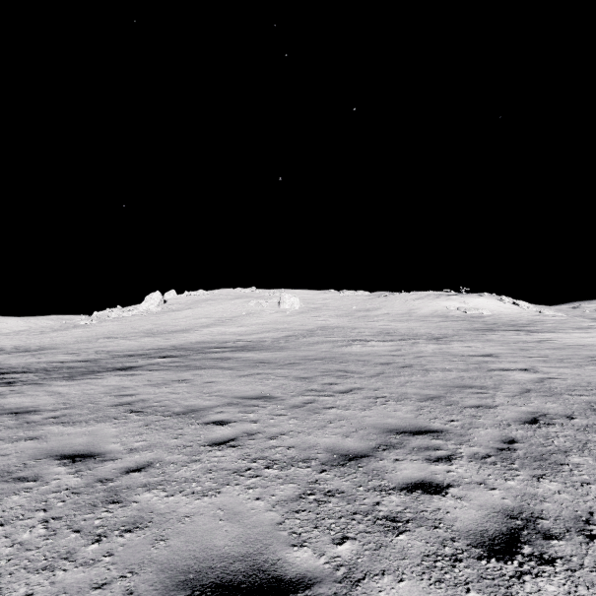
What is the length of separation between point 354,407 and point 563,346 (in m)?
15.7

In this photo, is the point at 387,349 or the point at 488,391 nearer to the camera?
the point at 488,391

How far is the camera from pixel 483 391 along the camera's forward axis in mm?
8323

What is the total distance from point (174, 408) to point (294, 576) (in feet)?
18.9

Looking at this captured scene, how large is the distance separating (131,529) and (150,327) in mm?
37349

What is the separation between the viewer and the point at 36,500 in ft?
12.6

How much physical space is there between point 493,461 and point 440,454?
0.68 m

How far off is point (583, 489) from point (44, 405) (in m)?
11.0

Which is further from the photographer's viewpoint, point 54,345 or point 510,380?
point 54,345

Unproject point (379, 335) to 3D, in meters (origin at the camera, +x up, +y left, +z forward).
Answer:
(-2.82, -6.02, 23.10)

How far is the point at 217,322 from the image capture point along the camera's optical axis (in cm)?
3750

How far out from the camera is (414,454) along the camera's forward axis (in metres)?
4.77

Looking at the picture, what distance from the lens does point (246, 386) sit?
961 centimetres

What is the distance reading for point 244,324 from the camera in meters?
35.3

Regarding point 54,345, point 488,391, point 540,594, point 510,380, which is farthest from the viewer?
point 54,345

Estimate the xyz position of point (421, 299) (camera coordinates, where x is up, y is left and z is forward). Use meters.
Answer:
(-0.38, -16.42, 41.83)

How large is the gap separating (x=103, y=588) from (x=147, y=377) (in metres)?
9.82

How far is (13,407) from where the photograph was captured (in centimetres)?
819

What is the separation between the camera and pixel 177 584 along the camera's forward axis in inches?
101

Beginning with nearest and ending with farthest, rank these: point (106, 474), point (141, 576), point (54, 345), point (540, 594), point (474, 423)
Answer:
point (540, 594) < point (141, 576) < point (106, 474) < point (474, 423) < point (54, 345)

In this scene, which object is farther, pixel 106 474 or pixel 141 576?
pixel 106 474

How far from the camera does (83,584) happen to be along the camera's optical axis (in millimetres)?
2595

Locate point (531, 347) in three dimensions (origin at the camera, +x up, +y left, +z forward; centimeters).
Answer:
(-261, -1216, 1632)
